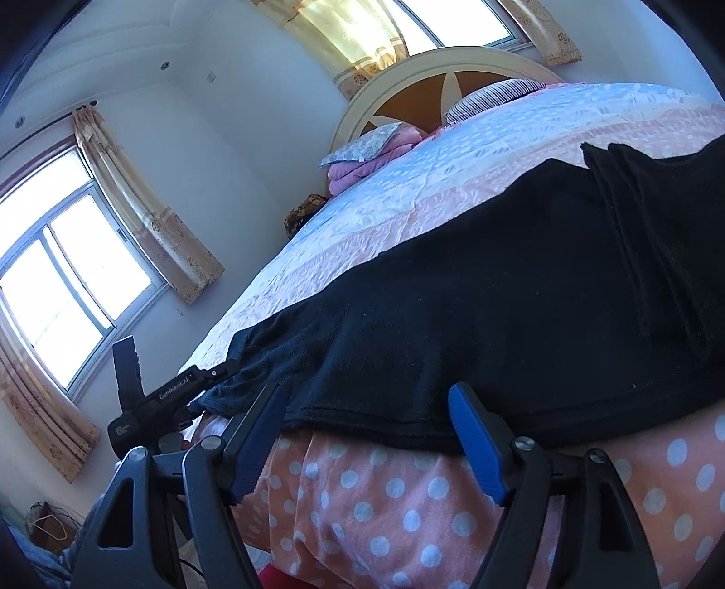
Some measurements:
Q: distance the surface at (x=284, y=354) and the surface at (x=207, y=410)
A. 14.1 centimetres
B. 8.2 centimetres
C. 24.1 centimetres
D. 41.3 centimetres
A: A. 14.1 centimetres
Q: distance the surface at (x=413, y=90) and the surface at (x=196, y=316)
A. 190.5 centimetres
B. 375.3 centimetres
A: A. 190.5 centimetres
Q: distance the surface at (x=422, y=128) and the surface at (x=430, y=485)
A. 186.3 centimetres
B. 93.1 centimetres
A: A. 186.3 centimetres
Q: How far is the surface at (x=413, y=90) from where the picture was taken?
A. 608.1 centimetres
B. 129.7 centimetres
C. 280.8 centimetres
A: B. 129.7 centimetres
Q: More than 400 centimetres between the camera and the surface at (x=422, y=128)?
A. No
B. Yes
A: A. No
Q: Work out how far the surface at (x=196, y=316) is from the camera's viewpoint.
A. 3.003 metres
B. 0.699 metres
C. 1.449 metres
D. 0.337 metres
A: C. 1.449 metres
